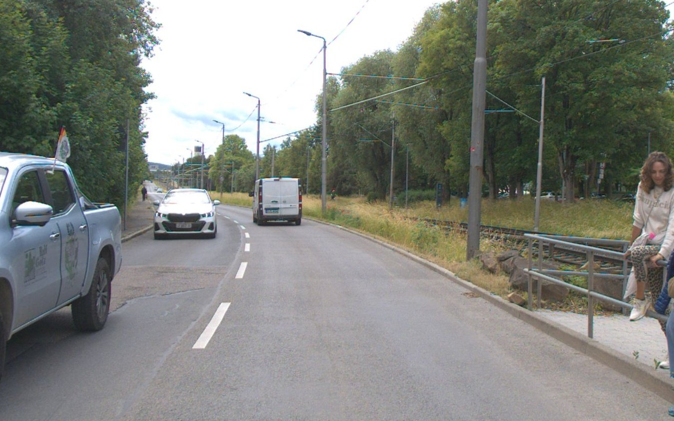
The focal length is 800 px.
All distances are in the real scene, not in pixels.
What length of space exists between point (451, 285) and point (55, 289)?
6967mm

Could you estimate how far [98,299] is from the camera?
8.83 m

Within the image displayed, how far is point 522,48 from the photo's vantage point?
150 feet

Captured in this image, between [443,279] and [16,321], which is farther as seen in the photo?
[443,279]

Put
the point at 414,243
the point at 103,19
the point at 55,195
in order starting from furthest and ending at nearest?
the point at 103,19
the point at 414,243
the point at 55,195

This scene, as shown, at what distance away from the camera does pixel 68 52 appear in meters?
25.3

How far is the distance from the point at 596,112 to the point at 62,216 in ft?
146

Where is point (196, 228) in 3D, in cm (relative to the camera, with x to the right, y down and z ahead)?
(-437, 55, 2535)

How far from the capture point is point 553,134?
1846 inches

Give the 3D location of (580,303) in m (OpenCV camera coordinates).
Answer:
(3.19, 1.16, 10.46)

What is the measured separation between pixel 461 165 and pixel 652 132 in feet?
56.5

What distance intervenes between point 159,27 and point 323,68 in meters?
8.38

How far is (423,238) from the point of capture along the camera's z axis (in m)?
20.3

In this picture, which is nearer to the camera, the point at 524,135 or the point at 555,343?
the point at 555,343

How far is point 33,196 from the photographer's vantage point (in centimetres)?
694

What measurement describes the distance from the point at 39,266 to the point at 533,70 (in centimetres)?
4275

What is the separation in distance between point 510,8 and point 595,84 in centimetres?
771

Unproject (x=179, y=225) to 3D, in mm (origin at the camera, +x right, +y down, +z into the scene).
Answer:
(-4900, 450, 25401)

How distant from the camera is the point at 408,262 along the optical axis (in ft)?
54.7

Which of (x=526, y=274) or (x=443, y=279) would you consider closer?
(x=526, y=274)

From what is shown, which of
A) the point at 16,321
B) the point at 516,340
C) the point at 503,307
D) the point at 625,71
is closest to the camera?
the point at 16,321

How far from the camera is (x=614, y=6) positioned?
42906 mm

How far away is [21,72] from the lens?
824 inches
